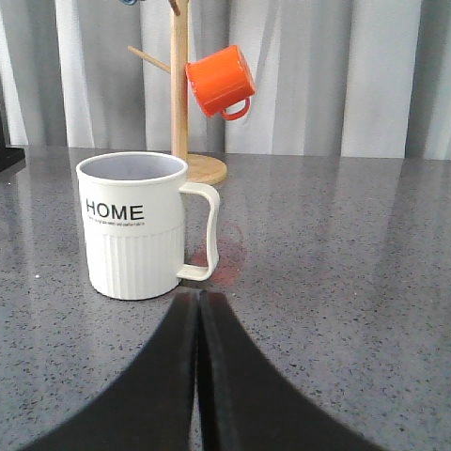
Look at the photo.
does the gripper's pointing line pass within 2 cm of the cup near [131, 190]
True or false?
false

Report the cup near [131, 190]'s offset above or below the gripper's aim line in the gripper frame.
23 mm down

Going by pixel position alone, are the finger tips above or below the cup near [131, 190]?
below

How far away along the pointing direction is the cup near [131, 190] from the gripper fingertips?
199 mm

